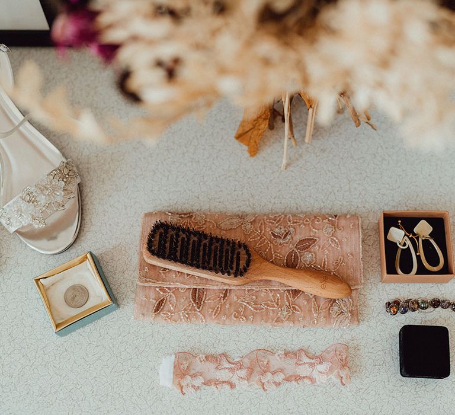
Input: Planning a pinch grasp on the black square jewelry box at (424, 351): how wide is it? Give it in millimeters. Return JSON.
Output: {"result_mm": 50}
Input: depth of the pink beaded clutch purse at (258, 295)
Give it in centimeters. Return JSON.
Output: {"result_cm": 74.4}
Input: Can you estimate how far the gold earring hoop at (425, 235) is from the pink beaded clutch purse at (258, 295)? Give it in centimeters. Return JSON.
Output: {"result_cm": 17.6}
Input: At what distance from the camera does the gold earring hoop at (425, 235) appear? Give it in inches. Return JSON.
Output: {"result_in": 29.3}
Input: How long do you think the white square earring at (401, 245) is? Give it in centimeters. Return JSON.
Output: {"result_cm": 5.4}
